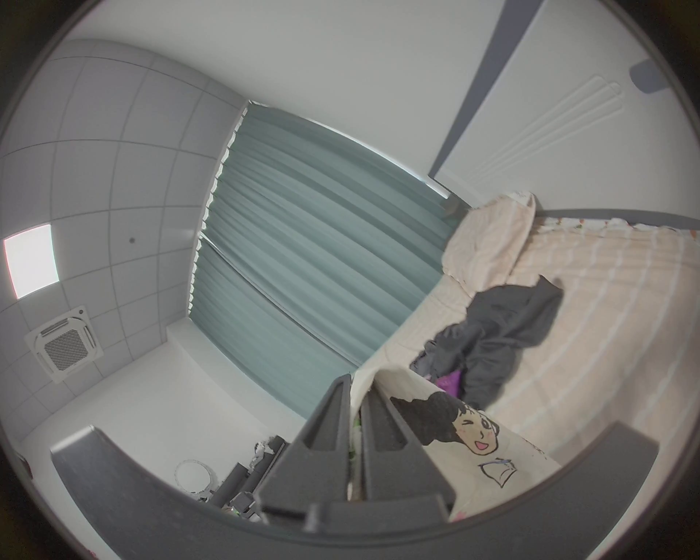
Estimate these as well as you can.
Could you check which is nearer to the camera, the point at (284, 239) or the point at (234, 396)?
the point at (284, 239)

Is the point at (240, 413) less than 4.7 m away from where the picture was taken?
yes

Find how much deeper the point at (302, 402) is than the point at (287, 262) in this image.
around 0.57 m

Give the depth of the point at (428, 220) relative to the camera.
around 1.42 m

